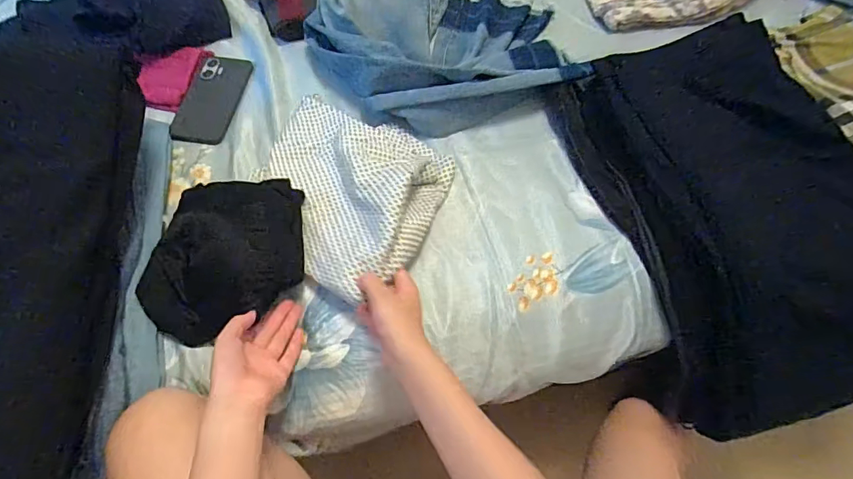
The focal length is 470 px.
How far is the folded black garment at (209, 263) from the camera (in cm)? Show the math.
Edge pixels: (141, 276), (304, 276)
Actual size across the line of sight: about 18.6 cm
Size in pixels = 304 - 141 = 163 px
Distance = focal length * actual size / size in pixels = 470 * 18.6 / 163 = 53.6 cm
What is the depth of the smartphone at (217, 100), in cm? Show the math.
Edge pixels: (229, 57), (192, 142)
Actual size across the line of sight: about 14.2 cm
Size in pixels = sqrt((229 - 192)^2 + (142 - 57)^2) = 93 px
Distance = focal length * actual size / size in pixels = 470 * 14.2 / 93 = 71.8 cm
